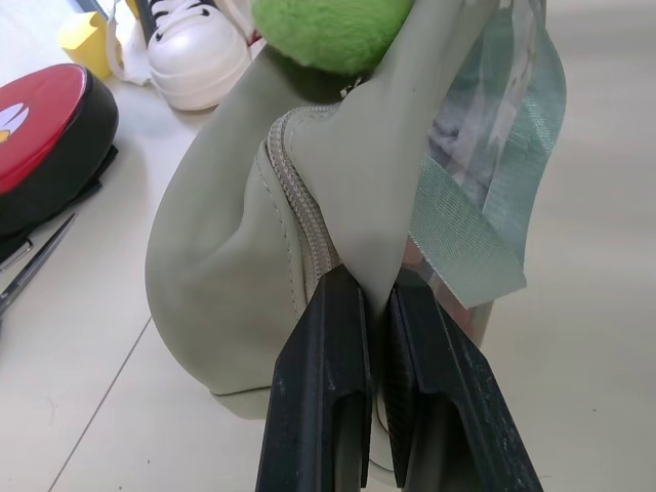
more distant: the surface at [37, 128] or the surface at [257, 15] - the surface at [37, 128]
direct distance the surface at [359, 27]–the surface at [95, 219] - 13.6 inches
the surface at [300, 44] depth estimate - 4.3 inches
